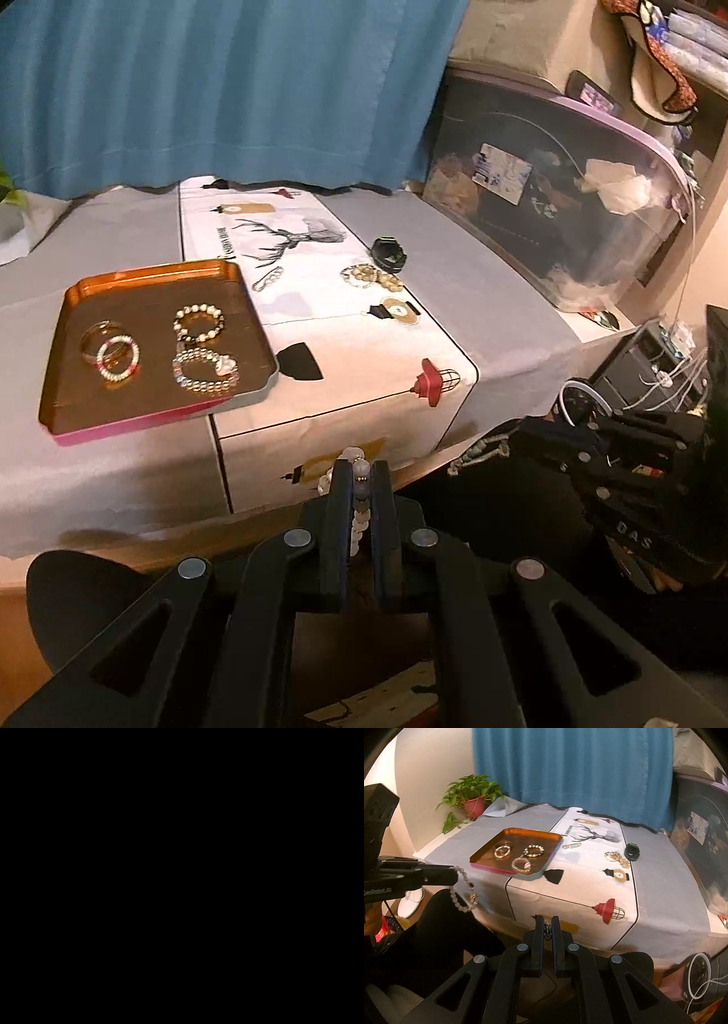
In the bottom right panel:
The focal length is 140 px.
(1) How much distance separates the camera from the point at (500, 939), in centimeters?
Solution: Approximately 71.0 centimeters.
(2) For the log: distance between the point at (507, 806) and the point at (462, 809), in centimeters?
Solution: approx 35.8 centimeters
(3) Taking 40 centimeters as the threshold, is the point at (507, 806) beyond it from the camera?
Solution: Yes
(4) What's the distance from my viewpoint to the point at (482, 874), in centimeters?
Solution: 36.9 centimeters, roughly.
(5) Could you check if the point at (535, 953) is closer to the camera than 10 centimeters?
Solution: Yes
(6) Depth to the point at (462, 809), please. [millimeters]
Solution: Looks like 742 millimeters.
